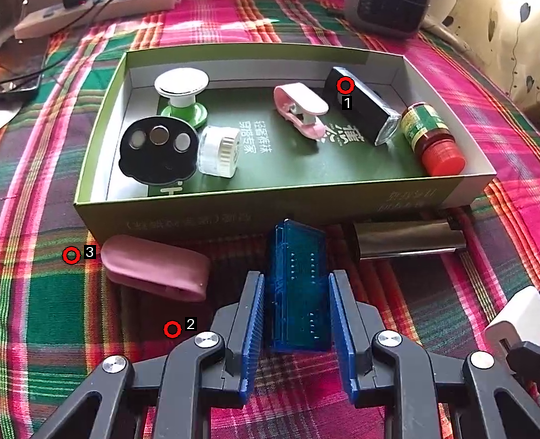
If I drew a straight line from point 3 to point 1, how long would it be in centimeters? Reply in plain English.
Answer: Point 3 and point 1 sit about 21.4cm from each other.
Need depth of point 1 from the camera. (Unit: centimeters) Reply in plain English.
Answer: The camera sees point 1 at a depth of 21.0cm.
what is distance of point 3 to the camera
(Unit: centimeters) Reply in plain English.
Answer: Seen from the camera, point 3 lies at a depth of 14.1cm.
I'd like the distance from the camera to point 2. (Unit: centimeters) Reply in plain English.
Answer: Relative to the camera, point 2 sits at a depth of 12.9cm.
